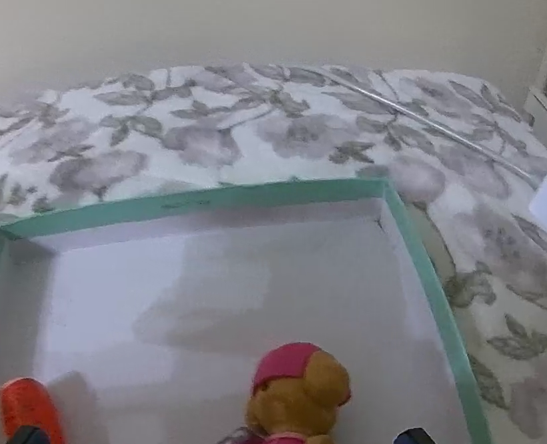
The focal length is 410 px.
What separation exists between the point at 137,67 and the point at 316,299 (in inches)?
12.48

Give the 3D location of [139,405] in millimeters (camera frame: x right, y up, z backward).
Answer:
(-59, -81, -162)

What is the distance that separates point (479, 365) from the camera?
186mm

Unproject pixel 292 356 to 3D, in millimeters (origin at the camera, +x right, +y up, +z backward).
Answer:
(8, -49, -145)

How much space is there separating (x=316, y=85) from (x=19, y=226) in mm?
276

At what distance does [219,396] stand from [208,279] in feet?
0.210

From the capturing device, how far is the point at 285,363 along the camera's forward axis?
142mm

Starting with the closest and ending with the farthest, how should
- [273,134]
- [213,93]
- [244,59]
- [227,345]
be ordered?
[227,345], [273,134], [213,93], [244,59]

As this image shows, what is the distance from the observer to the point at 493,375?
18.2 centimetres

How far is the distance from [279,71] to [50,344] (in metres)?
0.314

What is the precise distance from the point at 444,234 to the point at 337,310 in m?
0.097

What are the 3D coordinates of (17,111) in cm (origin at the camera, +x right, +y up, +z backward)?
(-24.9, 12.5, -34.8)

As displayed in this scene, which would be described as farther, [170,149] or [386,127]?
[386,127]

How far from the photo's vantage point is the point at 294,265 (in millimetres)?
220

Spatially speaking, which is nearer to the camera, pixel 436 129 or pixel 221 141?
pixel 221 141

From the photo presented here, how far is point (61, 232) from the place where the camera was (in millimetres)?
213

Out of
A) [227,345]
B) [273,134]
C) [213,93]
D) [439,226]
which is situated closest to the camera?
[227,345]

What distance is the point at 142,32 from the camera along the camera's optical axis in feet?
1.209

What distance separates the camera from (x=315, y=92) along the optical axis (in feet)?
1.167

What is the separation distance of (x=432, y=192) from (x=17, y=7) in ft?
1.371

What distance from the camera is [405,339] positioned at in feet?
0.629

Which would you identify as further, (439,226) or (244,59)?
(244,59)

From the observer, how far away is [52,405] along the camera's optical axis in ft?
0.485
